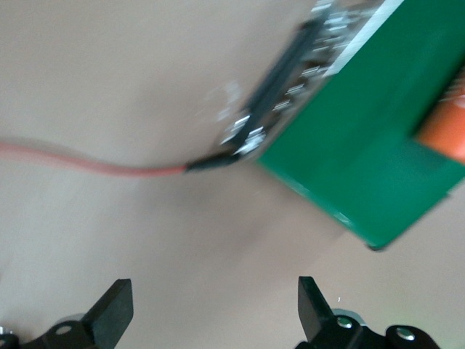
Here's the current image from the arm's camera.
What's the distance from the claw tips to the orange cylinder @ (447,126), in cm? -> 19.3 cm.
